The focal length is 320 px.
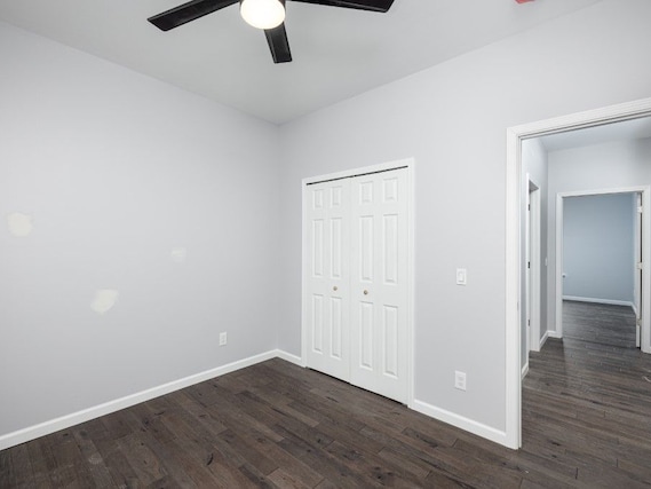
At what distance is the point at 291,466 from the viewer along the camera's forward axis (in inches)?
77.7

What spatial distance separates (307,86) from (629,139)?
445cm

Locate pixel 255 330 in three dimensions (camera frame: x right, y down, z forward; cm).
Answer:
(-81, 99, 363)

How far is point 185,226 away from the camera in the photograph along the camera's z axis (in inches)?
118

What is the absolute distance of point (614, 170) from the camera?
456cm

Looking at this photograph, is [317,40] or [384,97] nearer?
[317,40]

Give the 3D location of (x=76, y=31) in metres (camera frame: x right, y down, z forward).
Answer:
(-1.73, -1.47, 2.12)

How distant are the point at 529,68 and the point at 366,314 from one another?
88.3 inches

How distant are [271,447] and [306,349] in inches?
56.0

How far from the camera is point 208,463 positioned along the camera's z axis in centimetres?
198

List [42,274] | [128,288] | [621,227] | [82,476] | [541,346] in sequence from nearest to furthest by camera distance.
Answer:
[82,476], [42,274], [128,288], [541,346], [621,227]

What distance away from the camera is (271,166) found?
3803 mm

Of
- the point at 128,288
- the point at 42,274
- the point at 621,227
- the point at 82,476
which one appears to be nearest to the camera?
the point at 82,476

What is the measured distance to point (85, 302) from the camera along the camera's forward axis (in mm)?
2362

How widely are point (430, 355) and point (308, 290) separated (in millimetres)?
1465

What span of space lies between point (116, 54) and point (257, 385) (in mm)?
3079

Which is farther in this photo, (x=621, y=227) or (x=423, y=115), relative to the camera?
(x=621, y=227)

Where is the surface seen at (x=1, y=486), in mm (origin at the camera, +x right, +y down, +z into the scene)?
(-1829, 1362, 1707)

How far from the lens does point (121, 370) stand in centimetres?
257

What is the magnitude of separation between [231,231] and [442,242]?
211 cm

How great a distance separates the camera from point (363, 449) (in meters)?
2.15

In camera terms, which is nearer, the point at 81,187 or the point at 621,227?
the point at 81,187

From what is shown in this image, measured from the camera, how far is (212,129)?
10.5ft
